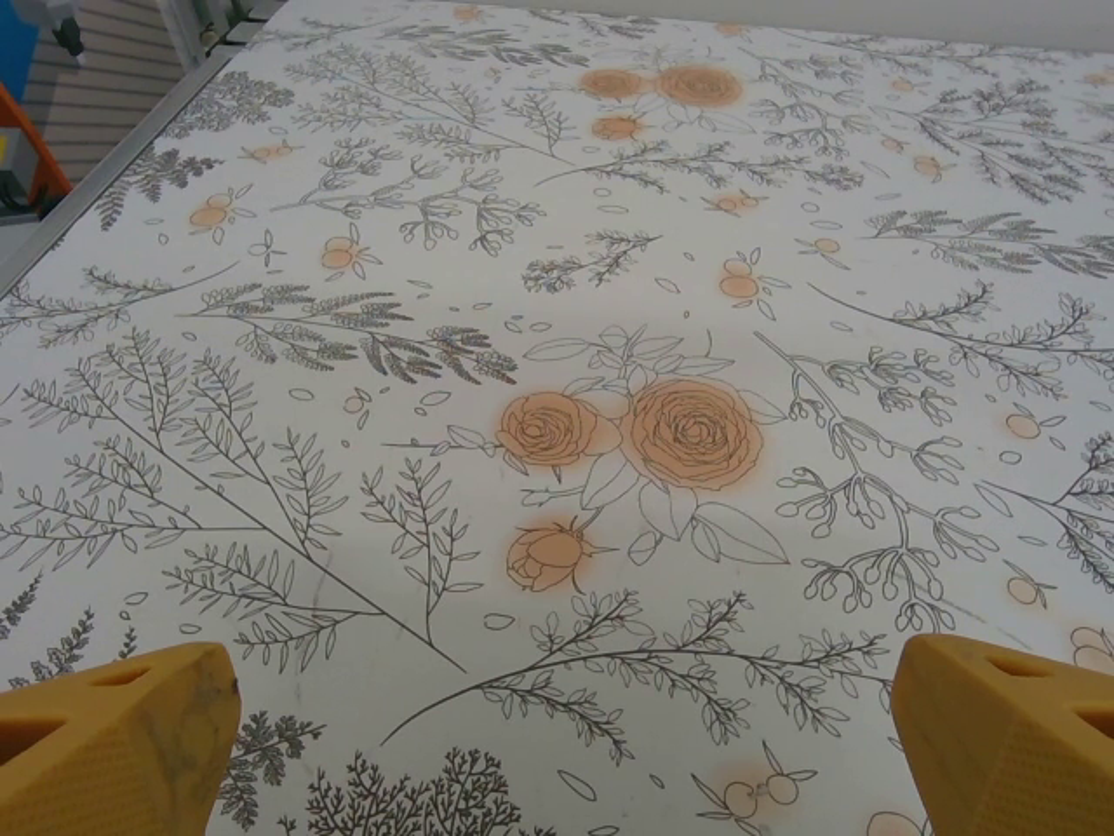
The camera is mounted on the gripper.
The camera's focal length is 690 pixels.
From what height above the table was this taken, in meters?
The camera is 0.156 meters above the table.

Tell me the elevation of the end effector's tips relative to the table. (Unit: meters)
To bring its tips level with the table, the hand must descend 0.061 meters.

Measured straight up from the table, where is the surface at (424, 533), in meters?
Relative to the table, the height of the surface at (424, 533) is 0.000 meters.

